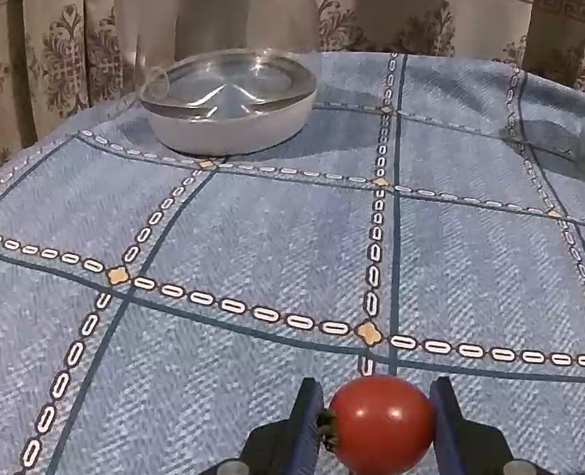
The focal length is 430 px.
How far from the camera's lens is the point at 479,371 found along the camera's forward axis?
168mm

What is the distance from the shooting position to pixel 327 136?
1.130 feet

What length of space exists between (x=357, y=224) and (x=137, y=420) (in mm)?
159

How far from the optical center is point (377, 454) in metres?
0.099

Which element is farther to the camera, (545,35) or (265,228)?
(545,35)

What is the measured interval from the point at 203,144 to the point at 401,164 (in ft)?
0.486

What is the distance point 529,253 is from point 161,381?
0.210 m

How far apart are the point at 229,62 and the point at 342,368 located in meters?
0.286

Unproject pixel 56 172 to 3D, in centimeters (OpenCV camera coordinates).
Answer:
(-16.9, -4.9, 27.1)

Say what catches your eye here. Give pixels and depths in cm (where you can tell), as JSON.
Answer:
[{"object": "red tomato", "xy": [381, 425], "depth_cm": 9.9}, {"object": "blue checked tablecloth", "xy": [255, 253], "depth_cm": 22.5}, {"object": "shallow glass-lidded dish", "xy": [230, 103]}]

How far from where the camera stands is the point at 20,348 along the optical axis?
0.166 meters

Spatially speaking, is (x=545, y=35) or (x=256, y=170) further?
(x=545, y=35)

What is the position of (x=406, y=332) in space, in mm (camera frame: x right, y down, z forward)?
(51, 43, 186)

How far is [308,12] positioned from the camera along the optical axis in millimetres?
328

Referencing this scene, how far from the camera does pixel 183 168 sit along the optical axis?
29.9cm

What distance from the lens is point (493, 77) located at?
38.3 cm

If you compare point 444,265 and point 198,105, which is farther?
point 198,105

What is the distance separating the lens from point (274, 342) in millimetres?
182
